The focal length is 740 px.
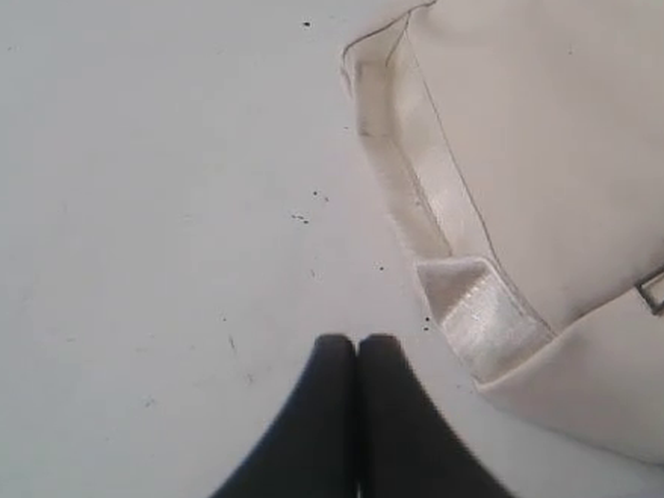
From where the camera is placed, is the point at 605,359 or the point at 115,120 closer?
the point at 605,359

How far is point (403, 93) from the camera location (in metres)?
0.330

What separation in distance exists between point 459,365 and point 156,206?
0.152m

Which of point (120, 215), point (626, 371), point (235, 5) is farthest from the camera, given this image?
point (235, 5)

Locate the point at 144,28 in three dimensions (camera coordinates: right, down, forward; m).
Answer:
(-0.113, -0.133, 0.445)

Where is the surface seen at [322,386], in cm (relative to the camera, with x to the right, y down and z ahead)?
(-0.1, 1.8, 9.9)

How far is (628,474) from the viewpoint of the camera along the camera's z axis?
0.796 feet

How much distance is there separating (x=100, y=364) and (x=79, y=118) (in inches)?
6.22

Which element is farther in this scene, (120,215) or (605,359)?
(120,215)

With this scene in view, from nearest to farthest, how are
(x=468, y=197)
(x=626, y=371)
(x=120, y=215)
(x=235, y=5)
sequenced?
(x=626, y=371)
(x=468, y=197)
(x=120, y=215)
(x=235, y=5)

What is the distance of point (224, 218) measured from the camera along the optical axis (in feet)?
1.075

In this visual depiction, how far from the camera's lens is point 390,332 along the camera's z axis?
0.926 feet

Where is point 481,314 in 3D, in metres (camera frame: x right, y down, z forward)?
(0.051, 0.022, 0.255)

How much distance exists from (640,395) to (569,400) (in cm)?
2.4

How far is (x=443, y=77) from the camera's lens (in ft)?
1.022

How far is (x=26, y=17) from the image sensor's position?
0.458 metres

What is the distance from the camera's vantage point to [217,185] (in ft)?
1.124

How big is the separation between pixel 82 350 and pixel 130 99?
0.161 m

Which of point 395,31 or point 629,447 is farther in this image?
point 395,31

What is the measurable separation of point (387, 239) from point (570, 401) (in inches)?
4.13

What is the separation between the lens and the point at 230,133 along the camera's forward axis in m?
0.368

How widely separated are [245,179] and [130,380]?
0.111 meters

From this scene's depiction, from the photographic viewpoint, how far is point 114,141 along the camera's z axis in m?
0.369
